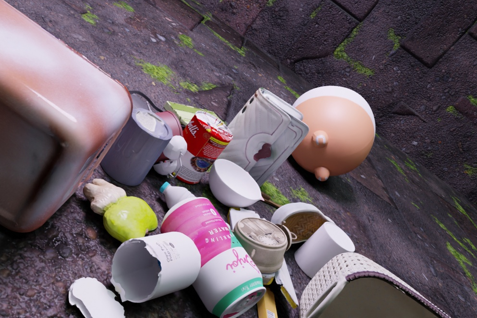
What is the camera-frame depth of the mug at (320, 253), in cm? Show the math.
Edges: (296, 263), (345, 233)
True span across the line of sight ≈ 11.4 cm
Span in pixels = sqrt((345 - 296)^2 + (263 - 233)^2) = 57 px
Focal length ≈ 440 px
Distance = focal length * true span / span in pixels = 440 * 11.4 / 57 = 88.0 cm
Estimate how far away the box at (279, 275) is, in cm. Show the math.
Edges: (229, 210), (298, 302)
True span across the line of sight ≈ 19.8 cm
Span in pixels = sqrt((298 - 229)^2 + (302 - 210)^2) = 115 px
Distance = focal length * true span / span in pixels = 440 * 19.8 / 115 = 75.8 cm
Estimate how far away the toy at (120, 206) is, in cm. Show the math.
Edges: (99, 178), (140, 237)
True span across the line of sight ≈ 10.2 cm
Span in pixels = sqrt((140 - 99)^2 + (237 - 178)^2) = 72 px
Distance = focal length * true span / span in pixels = 440 * 10.2 / 72 = 62.3 cm
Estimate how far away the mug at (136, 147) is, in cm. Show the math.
Edges: (157, 115), (117, 181)
True span across the line of sight ≈ 12.8 cm
Span in pixels = sqrt((157 - 117)^2 + (181 - 115)^2) = 77 px
Distance = focal length * true span / span in pixels = 440 * 12.8 / 77 = 73.1 cm
